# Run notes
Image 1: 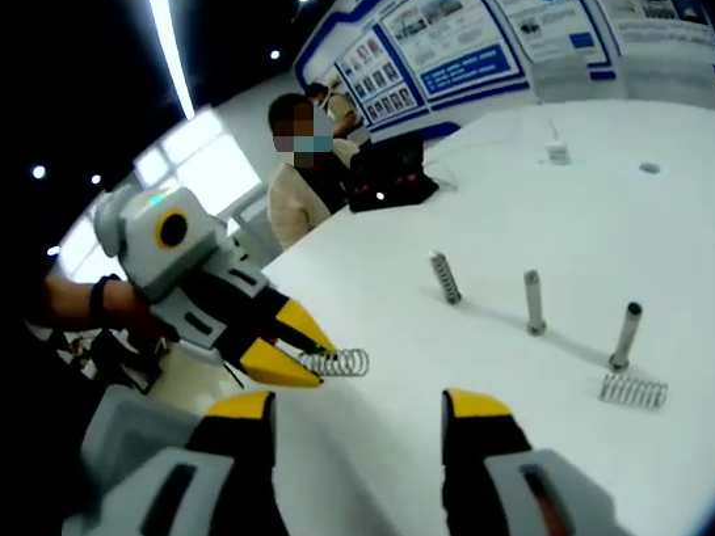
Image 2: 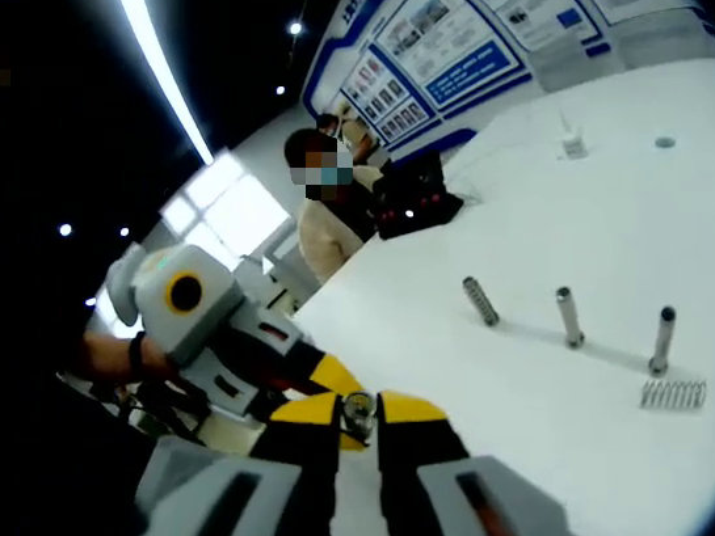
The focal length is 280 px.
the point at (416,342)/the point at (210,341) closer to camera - the point at (210,341)
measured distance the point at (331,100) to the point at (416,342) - 420.8 centimetres
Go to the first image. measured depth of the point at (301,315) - 17.6 centimetres
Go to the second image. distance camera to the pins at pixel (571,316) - 14.5 centimetres
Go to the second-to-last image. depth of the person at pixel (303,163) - 80.1 centimetres
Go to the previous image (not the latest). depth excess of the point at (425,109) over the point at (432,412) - 235.5 centimetres
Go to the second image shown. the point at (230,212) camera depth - 404.7 centimetres
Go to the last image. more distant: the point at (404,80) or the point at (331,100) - the point at (331,100)
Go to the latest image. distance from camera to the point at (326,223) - 88.2 centimetres
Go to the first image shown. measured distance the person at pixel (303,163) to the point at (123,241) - 74.0 centimetres
